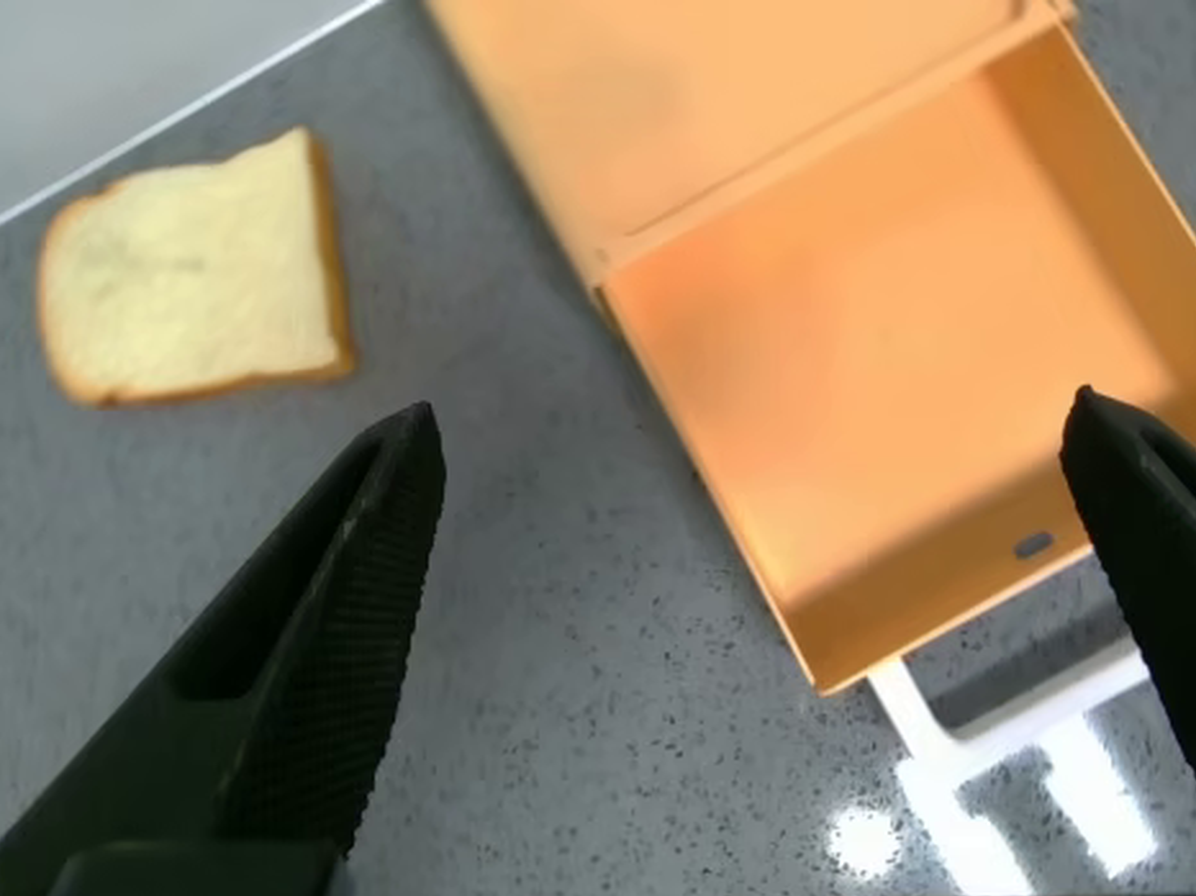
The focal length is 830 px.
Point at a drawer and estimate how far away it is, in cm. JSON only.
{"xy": [961, 360], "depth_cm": 35.1}
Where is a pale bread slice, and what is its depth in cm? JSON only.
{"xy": [193, 270], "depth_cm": 36.2}
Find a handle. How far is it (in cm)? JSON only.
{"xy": [1045, 712], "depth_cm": 30.4}
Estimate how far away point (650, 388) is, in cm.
36.1
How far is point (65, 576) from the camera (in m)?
0.37
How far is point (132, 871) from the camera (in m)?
0.06
